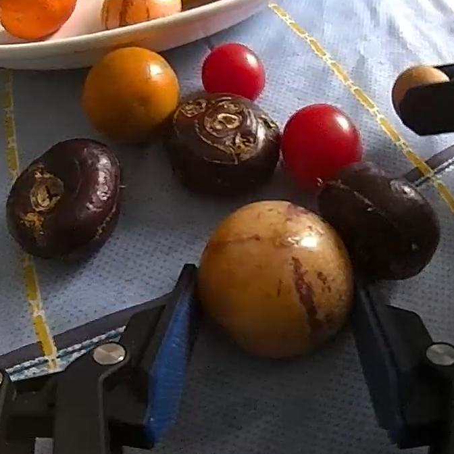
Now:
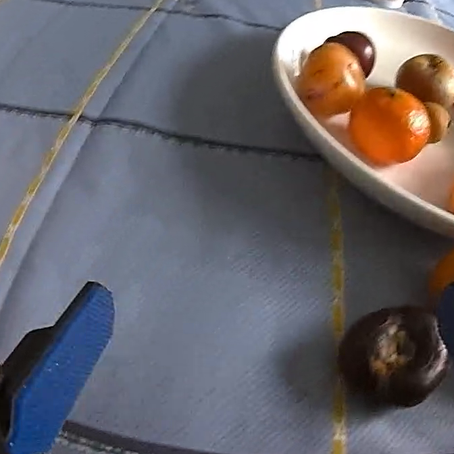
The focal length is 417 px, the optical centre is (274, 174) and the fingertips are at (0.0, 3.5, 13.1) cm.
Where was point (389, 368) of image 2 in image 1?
[40, 217]
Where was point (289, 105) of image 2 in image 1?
out of view
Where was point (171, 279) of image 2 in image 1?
out of view
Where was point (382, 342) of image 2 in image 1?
[30, 194]
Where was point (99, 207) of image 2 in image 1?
out of view
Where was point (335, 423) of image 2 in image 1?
[31, 300]
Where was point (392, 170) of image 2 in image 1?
[56, 34]
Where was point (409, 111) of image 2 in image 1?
out of view
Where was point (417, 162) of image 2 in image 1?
[78, 14]
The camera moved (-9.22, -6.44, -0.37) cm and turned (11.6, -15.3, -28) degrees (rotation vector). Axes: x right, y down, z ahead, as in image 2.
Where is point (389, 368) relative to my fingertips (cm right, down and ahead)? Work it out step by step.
Match in image 1: (40, 217)
Lens distortion: too large to triangulate
Estimated depth ≈ 14.3 cm
Right of the camera ≈ 4.4 cm
Down from the camera ≈ 7.5 cm
From the fingertips = (right, down, depth) - fingertips = (4.4, 7.5, 14.3) - (0.0, 3.5, 13.1) = (4.4, 4.0, 1.2) cm
Between the fingers? no
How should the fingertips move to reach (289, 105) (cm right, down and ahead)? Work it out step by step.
Match in image 1: out of view, so can't triangulate
Estimated depth ≈ 21.8 cm
Right of the camera = (x - centre x) × depth / focal length = (289 - 274) × 21.8 / 417 = 0.8 cm
Down from the camera = (y - centre y) × depth / focal length = (105 - 174) × 21.8 / 417 = -3.6 cm
From the fingertips = (right, down, depth) - fingertips = (0.8, -3.6, 21.8) - (0.0, 3.5, 13.1) = (0.8, -7.1, 8.7) cm
Between the fingers? no
